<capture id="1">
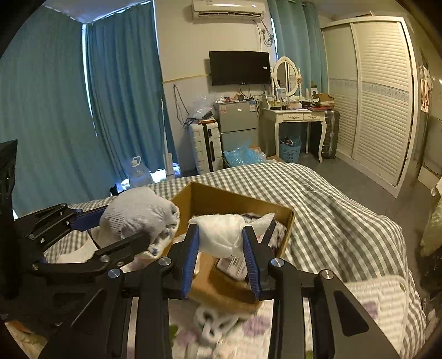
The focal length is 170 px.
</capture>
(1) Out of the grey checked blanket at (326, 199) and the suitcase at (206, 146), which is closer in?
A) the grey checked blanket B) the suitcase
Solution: A)
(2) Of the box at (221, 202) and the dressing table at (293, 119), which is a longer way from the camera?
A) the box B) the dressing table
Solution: B)
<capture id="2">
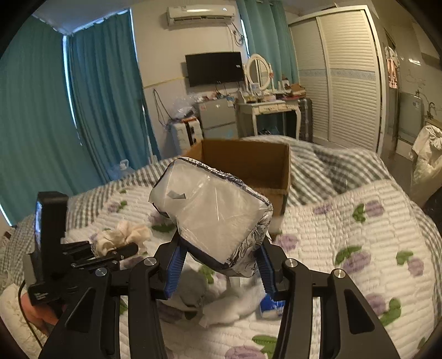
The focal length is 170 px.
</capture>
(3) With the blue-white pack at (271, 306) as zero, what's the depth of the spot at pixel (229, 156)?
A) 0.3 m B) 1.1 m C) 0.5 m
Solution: A)
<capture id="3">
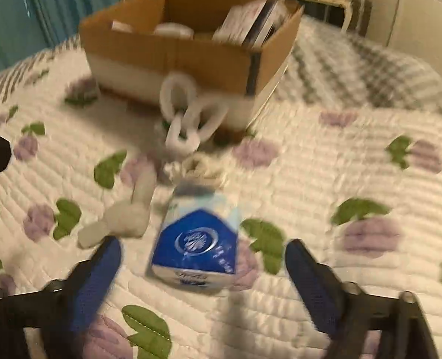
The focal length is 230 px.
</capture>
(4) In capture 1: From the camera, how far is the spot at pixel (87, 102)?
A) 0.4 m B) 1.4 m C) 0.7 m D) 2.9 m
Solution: B)
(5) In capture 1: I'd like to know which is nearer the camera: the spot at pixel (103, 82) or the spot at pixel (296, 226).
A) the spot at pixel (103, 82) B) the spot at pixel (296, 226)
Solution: B)
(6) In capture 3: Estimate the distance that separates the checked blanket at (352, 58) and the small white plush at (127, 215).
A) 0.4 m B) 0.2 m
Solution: A)
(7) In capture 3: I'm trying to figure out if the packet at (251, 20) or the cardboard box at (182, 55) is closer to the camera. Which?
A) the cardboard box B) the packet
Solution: A)
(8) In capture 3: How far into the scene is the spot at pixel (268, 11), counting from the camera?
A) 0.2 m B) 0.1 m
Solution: A)
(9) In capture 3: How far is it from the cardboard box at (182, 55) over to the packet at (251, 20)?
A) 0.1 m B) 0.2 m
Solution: A)
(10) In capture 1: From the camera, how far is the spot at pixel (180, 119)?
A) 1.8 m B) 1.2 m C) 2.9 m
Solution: A)
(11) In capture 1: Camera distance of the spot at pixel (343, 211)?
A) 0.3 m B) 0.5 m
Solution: A)
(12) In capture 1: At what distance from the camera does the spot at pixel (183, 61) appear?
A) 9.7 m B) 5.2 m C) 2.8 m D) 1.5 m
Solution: D)
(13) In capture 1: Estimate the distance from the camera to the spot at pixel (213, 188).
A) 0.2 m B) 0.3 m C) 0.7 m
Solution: B)
